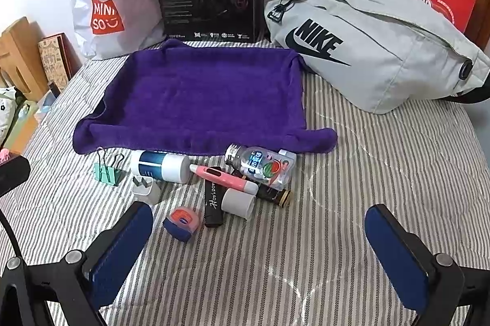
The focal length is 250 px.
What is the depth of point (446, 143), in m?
0.34
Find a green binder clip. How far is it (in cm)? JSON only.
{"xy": [108, 172], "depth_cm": 29.9}
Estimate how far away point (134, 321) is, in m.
0.19
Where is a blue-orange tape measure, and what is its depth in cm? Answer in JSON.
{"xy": [183, 222], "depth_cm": 25.4}
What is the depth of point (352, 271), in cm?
23.2
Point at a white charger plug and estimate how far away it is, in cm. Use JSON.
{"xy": [145, 189], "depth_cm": 27.2}
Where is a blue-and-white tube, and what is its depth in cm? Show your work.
Location: (161, 166)
Opposite edges: (159, 181), (163, 152)
Size in the image = √((163 - 159)² + (181 - 152)²) = 29 px
Actual size ≈ 3.6 cm
Depth = focal length × actual size / size in the image = 250 × 3.6 / 29 = 31.0 cm
